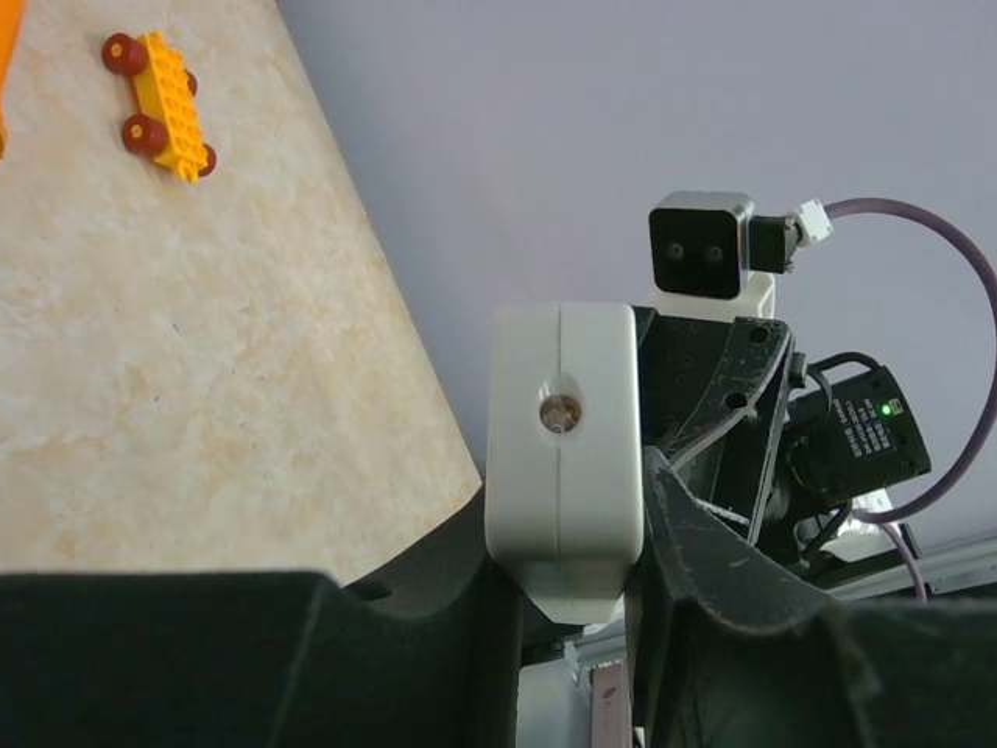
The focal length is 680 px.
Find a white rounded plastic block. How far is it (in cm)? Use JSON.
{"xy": [561, 440], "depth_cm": 8.5}
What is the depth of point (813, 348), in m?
0.835
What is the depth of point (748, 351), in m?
0.256
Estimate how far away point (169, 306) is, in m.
0.466
